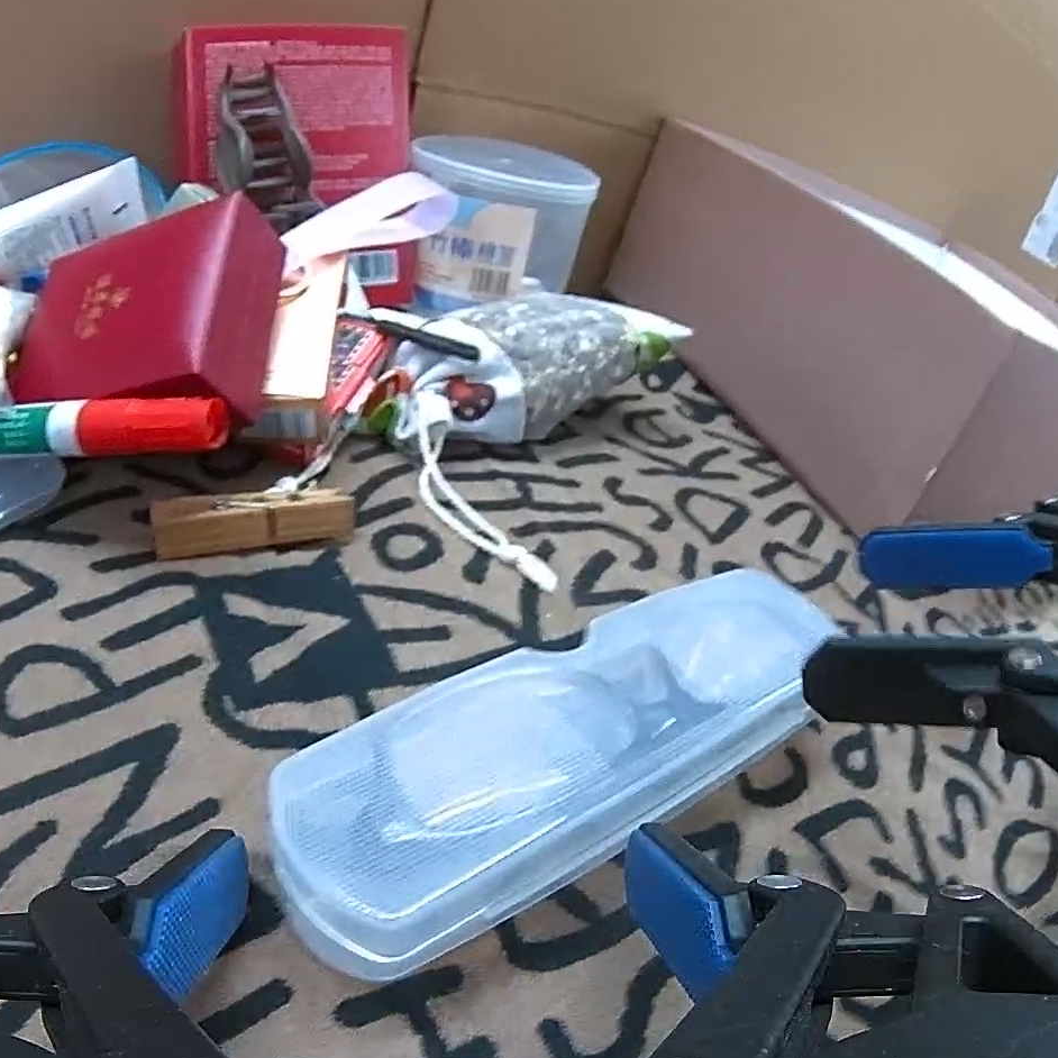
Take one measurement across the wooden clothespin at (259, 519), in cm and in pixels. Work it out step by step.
Physical size ≈ 6.0 cm
Opposite edges: (153, 531), (354, 509)
Size in pixels = √((354 − 153)² + (531 − 509)²) = 202 px
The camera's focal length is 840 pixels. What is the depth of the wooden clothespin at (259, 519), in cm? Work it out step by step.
Depth = focal length × physical size ÷ size in pixels = 840 × 6.0 ÷ 202 = 25.0 cm
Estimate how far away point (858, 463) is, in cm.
31.8
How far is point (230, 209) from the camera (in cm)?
22.1
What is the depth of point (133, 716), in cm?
18.8
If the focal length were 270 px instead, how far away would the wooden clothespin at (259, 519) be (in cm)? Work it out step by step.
Depth = focal length × physical size ÷ size in pixels = 270 × 6.0 ÷ 202 = 8.0 cm
